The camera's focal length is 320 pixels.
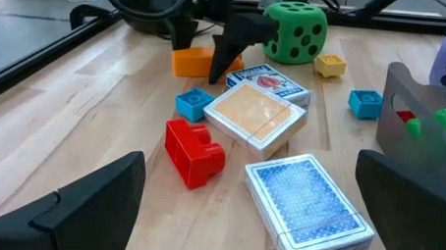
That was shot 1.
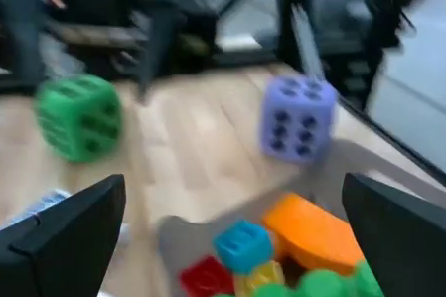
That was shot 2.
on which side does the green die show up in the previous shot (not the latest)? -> Right.
